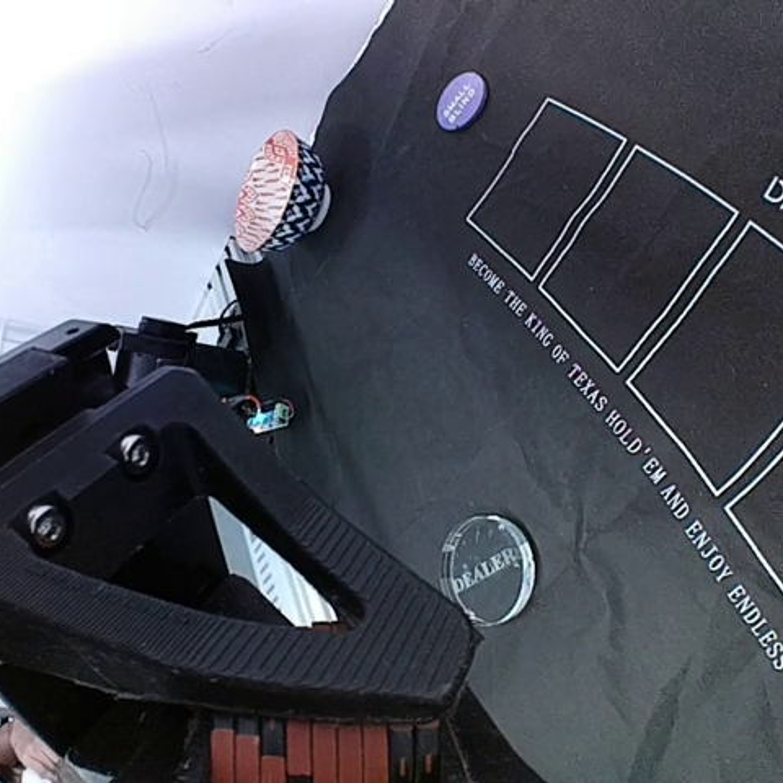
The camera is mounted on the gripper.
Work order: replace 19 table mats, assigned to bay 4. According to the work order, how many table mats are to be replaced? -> 19 table mats
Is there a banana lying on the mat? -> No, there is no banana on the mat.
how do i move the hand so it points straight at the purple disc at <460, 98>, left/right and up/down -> Right: 10.1 centimeters, up: 12.4 centimeters.
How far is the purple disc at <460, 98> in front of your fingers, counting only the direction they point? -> 33.6 centimeters.
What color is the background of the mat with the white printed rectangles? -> The mat's background is black.
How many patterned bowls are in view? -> One bowl
